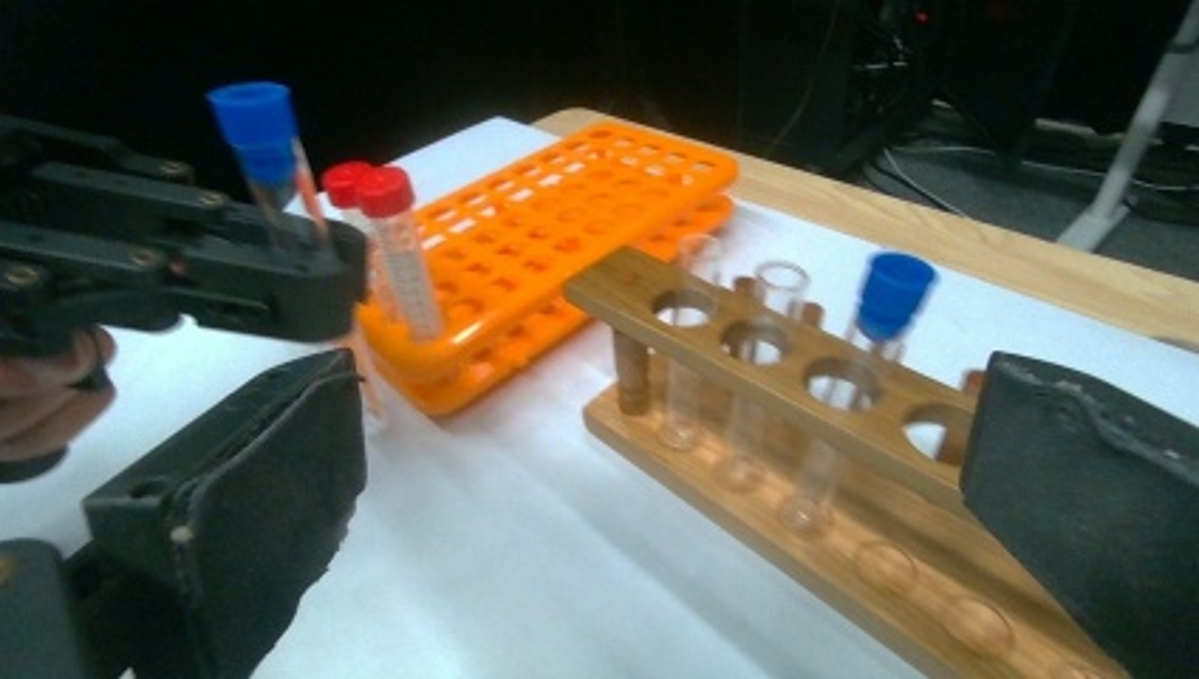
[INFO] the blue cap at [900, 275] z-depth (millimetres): 151
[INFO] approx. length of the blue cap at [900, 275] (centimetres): 2.3
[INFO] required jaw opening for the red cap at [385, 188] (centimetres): 1.7
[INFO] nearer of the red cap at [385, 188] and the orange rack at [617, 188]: red cap
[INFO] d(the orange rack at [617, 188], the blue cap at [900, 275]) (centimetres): 24.3
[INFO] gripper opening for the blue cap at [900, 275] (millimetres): 15
